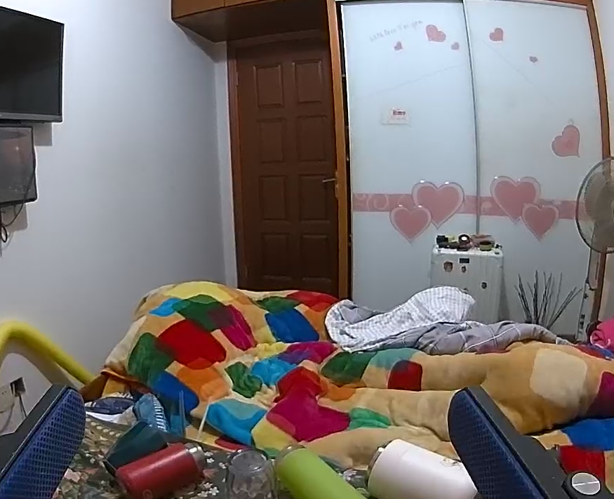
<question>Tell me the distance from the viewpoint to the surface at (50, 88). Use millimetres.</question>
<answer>1433 millimetres</answer>
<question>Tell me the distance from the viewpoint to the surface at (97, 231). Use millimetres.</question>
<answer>1886 millimetres</answer>
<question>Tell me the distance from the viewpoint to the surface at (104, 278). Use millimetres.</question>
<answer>1927 millimetres</answer>
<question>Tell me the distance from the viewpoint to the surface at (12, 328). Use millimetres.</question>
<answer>1302 millimetres</answer>
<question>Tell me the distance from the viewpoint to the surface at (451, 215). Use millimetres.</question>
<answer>2295 millimetres</answer>
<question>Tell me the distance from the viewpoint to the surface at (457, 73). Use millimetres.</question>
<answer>2157 millimetres</answer>
